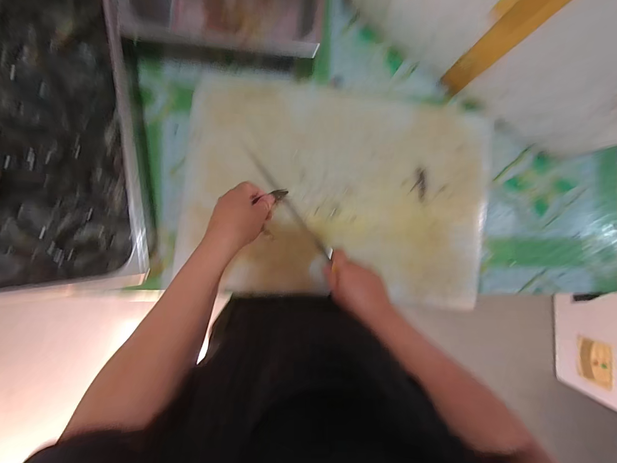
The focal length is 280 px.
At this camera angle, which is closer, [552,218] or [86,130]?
[86,130]

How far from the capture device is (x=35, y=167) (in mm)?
462

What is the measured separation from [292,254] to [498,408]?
371 mm

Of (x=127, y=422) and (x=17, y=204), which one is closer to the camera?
(x=127, y=422)

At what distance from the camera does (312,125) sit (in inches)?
21.00

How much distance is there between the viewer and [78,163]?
47.2 centimetres

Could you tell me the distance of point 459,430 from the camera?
13.28 inches

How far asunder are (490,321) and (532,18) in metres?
2.066

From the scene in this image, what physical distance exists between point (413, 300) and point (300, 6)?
61.8 cm

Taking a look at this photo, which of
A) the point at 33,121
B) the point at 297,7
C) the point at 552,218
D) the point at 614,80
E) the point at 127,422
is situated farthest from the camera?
the point at 552,218

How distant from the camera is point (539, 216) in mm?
606

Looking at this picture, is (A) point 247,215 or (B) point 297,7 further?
(B) point 297,7

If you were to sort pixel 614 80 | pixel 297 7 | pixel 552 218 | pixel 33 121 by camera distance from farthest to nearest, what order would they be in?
pixel 552 218, pixel 297 7, pixel 33 121, pixel 614 80

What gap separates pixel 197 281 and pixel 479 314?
7.266ft

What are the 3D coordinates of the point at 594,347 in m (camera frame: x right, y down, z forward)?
(1.325, 0.536, 1.278)

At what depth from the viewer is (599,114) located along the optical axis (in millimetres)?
443

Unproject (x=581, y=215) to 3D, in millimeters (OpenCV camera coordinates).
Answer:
(610, -37, 615)

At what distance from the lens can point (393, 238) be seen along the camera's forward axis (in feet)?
1.802

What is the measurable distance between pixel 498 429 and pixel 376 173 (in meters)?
0.424

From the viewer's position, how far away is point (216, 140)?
19.89 inches

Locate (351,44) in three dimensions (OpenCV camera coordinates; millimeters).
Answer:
(87, -380, 561)

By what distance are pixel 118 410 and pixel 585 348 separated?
1.867m

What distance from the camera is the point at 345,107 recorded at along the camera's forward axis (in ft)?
1.780
